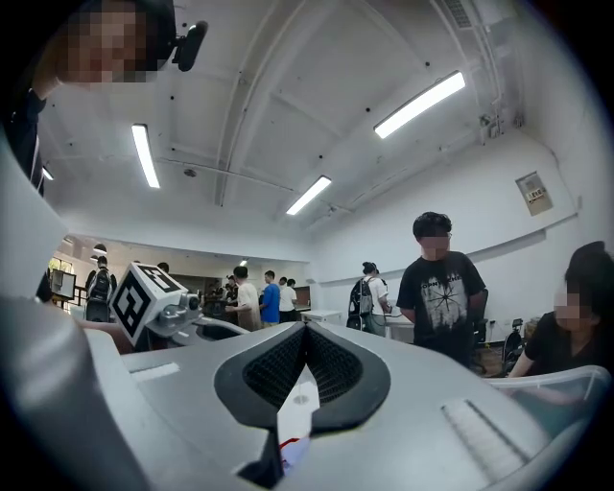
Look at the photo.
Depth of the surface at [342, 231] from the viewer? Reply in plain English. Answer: Along the camera's viewing axis, the surface at [342, 231] is 369 centimetres out.
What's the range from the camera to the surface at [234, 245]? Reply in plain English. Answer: The photo places the surface at [234, 245] at a depth of 329 centimetres.
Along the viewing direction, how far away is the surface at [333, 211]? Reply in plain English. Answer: The depth of the surface at [333, 211] is 310 centimetres.
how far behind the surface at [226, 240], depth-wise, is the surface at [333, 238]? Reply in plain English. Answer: With the surface at [226, 240] set to zero depth, the surface at [333, 238] sits at 73 centimetres.
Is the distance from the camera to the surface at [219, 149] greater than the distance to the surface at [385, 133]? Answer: Yes
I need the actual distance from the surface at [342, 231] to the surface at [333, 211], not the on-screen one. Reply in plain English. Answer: The straight-line distance between the surface at [342, 231] and the surface at [333, 211] is 77 centimetres.
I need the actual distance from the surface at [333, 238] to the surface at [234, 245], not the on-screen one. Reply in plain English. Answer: The surface at [234, 245] lies at a distance from the surface at [333, 238] of about 256 centimetres.
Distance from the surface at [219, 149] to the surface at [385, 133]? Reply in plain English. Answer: The surface at [219, 149] lies at a distance from the surface at [385, 133] of about 237 centimetres.
